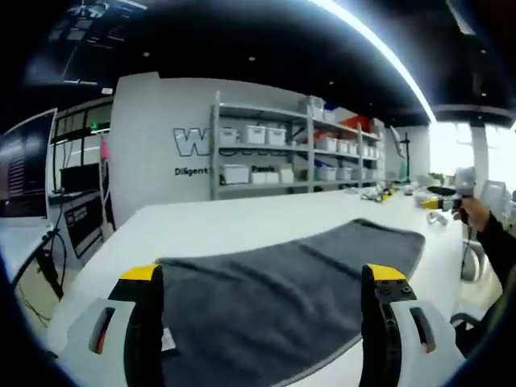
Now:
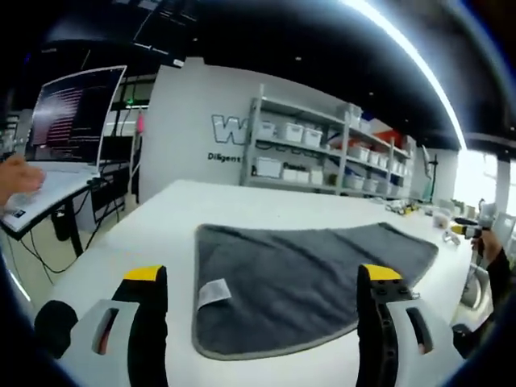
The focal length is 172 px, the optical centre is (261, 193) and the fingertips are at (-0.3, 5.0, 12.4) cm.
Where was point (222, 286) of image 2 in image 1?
[167, 336]
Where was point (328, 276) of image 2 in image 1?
[292, 308]
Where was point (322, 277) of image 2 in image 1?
[286, 310]
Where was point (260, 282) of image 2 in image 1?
[213, 326]
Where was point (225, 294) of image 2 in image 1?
[170, 345]
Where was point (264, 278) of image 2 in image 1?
[218, 320]
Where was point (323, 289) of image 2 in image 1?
[286, 325]
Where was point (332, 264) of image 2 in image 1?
[297, 291]
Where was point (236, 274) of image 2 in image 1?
[188, 318]
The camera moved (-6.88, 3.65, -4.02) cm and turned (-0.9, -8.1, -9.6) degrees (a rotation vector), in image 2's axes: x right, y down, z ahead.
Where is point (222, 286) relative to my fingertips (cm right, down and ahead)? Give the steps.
Match in image 1: (167, 336)
Lens distortion: too large to triangulate
Depth by eye: about 17.7 cm
Right of the camera: about -4.6 cm
Down from the camera: about 11.0 cm
From the fingertips = (right, down, depth) - fingertips = (-4.6, 11.0, 17.7) - (-0.3, 5.0, 12.4) = (-4.3, 6.0, 5.3) cm
Between the fingers? no
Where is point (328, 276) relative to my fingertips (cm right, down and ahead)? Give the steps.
Match in image 1: (292, 308)
Lens distortion: too large to triangulate
Depth by eye: about 25.9 cm
Right of the camera: about 11.8 cm
Down from the camera: about 14.7 cm
From the fingertips = (right, down, depth) - fingertips = (11.8, 14.7, 25.9) - (-0.3, 5.0, 12.4) = (12.1, 9.7, 13.5) cm
Between the fingers? no
